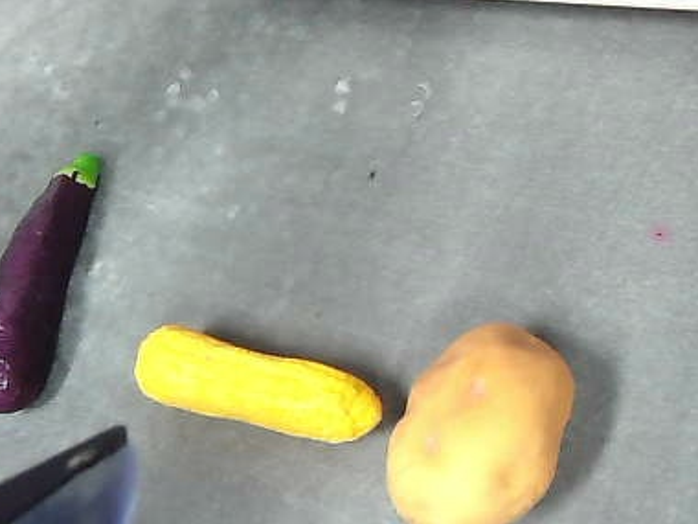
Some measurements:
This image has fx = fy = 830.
Measured from the camera, point (522, 489) is 0.307 meters away.
The camera's distance to point (83, 359) comes out to 0.482 meters.
Seen from the camera, point (79, 203) lies further off than point (586, 46) by about 0.089 meters.
